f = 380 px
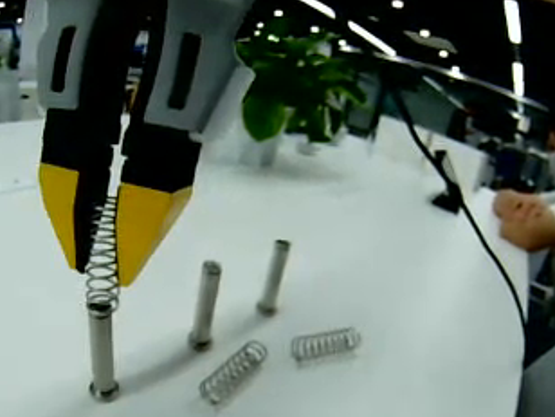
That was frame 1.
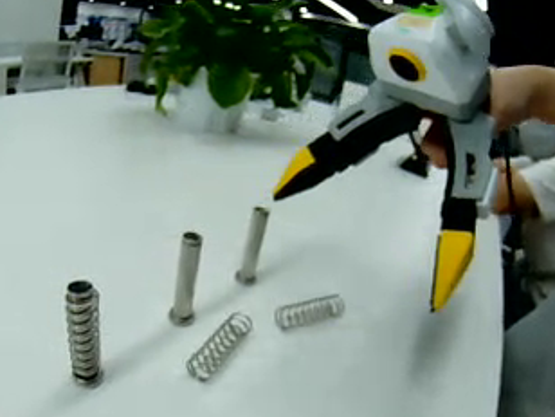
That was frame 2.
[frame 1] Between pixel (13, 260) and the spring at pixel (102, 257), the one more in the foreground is the spring at pixel (102, 257).
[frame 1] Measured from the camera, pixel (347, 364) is 253 mm away.
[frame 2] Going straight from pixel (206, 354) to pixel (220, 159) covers 401 mm.
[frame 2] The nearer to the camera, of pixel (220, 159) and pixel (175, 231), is pixel (175, 231).
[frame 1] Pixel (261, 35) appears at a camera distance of 663 mm.
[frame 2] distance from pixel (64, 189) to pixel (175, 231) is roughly 147 mm
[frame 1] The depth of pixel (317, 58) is 662 mm.
